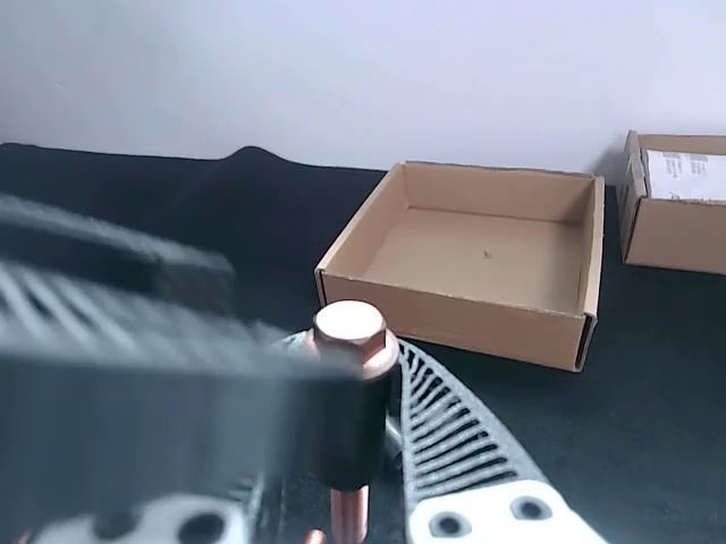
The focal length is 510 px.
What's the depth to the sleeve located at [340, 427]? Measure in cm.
11.8
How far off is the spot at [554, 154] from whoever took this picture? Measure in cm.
43.4
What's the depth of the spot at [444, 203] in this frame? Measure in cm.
41.2
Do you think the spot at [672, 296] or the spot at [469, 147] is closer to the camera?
spot at [672, 296]
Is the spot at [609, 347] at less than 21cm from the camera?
No
